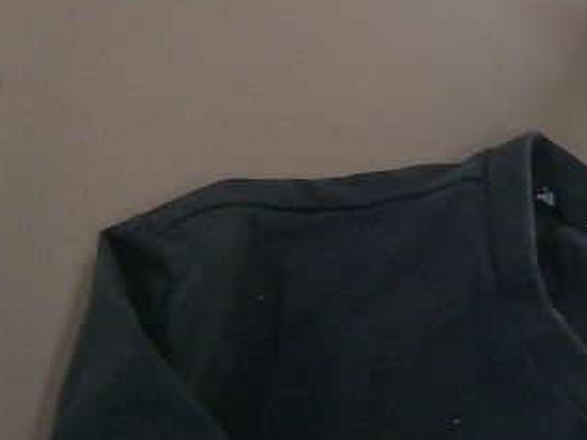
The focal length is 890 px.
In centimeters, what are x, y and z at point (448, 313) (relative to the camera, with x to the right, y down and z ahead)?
(5.0, 3.0, 28.3)

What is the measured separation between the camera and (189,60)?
1.123 ft

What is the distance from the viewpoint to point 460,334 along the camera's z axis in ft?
0.917

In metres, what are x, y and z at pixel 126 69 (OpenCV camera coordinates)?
(-0.061, -0.055, 0.339)

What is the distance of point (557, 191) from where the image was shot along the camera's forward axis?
12.25 inches

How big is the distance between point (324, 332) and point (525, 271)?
2.72 inches

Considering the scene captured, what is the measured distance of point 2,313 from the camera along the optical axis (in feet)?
0.943

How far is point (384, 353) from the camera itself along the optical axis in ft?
0.909

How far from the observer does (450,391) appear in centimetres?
27.1

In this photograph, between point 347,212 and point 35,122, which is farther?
point 35,122

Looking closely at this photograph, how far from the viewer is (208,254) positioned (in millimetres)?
281

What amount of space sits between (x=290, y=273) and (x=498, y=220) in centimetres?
7.2

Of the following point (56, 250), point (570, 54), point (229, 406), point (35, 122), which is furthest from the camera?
point (570, 54)

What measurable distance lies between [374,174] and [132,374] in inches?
4.33

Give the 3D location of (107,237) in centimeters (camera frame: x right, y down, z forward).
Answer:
(-5.9, 0.6, 29.2)

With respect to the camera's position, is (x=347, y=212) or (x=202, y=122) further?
(x=202, y=122)

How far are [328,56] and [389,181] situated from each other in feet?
0.206

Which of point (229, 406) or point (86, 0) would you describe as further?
point (86, 0)

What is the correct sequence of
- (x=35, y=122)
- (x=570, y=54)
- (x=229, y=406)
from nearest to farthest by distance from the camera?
(x=229, y=406), (x=35, y=122), (x=570, y=54)

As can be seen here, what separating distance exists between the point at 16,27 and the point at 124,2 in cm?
4.1

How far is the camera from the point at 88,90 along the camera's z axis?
1.094 ft

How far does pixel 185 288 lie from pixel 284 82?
0.100 m

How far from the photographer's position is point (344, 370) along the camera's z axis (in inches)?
10.80
